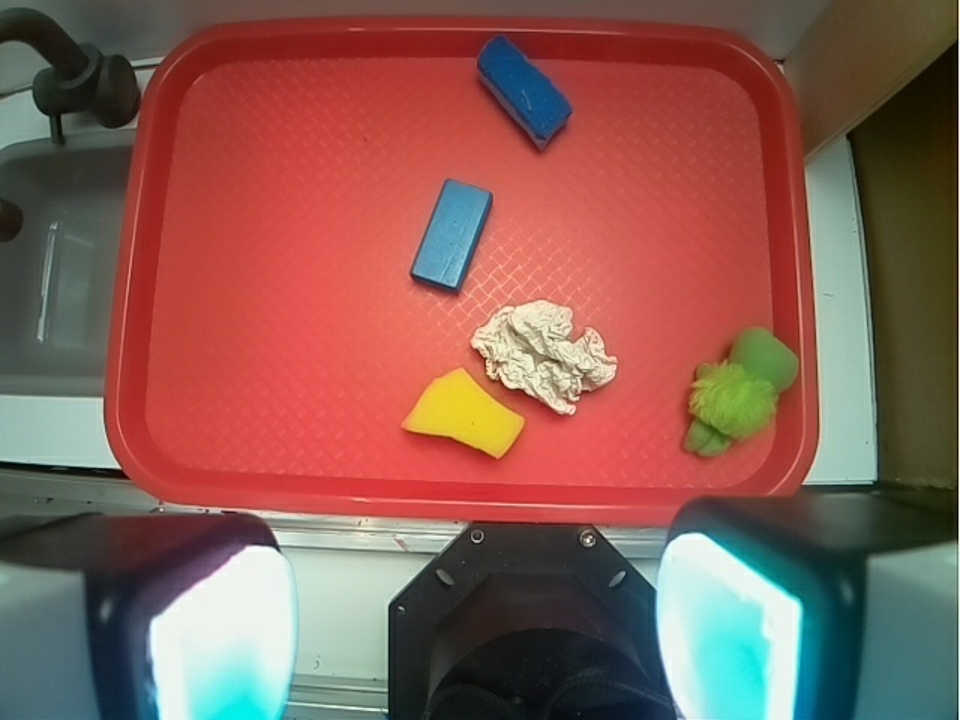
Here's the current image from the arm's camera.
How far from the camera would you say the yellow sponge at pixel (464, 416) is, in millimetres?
About 257 mm
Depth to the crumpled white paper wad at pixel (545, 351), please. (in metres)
About 0.258 m
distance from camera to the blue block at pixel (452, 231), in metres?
About 0.282 m
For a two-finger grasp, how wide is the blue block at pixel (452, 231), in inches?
About 1.2 in
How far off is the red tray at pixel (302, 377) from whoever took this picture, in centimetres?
About 29.0 cm
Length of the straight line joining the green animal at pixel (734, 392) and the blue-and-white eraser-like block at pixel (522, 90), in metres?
About 0.209 m
